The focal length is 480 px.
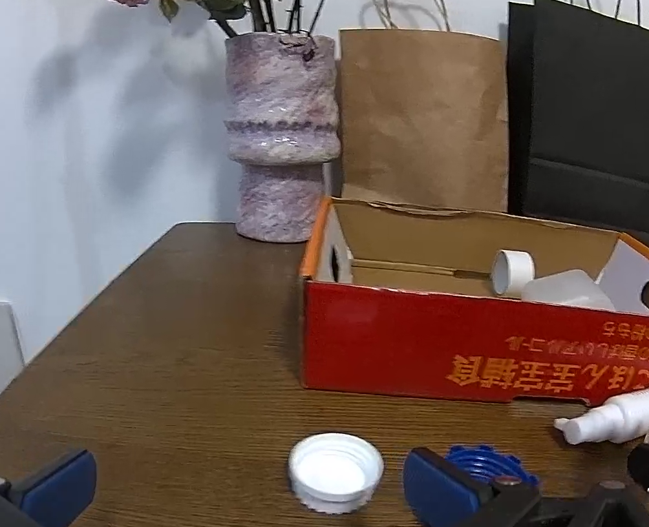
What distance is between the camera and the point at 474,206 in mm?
570

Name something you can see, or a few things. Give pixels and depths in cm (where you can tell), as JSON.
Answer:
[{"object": "blue cap", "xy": [489, 470]}, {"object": "white cap", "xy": [335, 480], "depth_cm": 19.4}, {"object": "black bag", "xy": [602, 108], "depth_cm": 49.4}, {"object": "red box", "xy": [498, 354], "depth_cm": 26.6}, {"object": "white plastic bottle", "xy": [551, 283], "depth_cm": 36.0}, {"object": "white spray bottle", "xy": [608, 419], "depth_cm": 23.3}]

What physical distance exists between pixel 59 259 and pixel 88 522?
63.5 cm

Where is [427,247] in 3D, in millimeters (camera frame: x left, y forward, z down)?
(-105, 485, -18)

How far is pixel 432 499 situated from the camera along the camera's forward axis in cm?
11.2

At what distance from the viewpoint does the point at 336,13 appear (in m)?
0.578

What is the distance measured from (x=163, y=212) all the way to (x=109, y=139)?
0.139 metres

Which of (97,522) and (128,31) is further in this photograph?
(128,31)

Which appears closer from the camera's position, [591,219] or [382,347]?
[382,347]

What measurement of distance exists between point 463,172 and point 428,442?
39.4 cm

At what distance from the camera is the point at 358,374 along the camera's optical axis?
279 mm

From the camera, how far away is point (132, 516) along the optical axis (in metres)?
0.181

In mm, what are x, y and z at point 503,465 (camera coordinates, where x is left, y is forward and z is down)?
(-87, 202, 91)

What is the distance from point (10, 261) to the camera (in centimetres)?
70.5

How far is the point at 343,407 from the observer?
27.3cm

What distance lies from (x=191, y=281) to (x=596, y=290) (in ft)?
1.157

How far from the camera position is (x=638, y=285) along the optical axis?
407 mm

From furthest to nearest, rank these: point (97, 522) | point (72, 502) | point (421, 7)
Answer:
point (421, 7) > point (97, 522) > point (72, 502)
